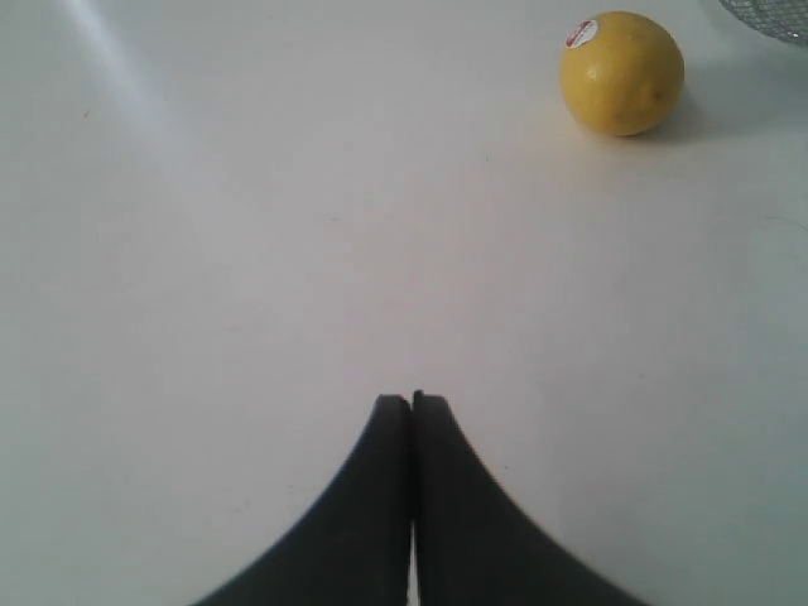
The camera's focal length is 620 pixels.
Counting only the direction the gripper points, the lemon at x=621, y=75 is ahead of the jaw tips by 201 millimeters.
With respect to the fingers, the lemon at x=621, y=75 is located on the right.
